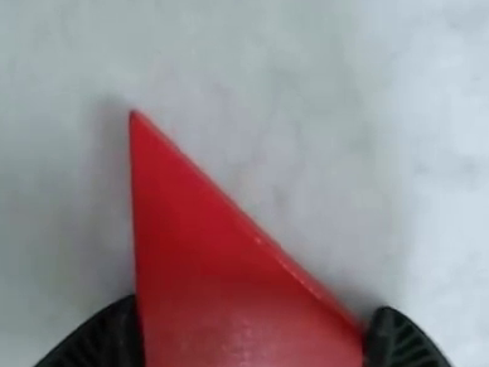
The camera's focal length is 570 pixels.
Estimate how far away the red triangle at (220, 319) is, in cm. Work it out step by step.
Real span ~ 4.3 cm
Opposite edges: (143, 323), (347, 314)
Span in the image = sqrt((347 - 143)**2 + (323 - 314)**2) = 204 px
Depth = focal length * real span / span in the image = 570 * 4.3 / 204 = 12.0 cm
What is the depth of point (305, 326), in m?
0.120
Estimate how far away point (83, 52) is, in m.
0.103
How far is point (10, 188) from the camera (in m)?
0.115
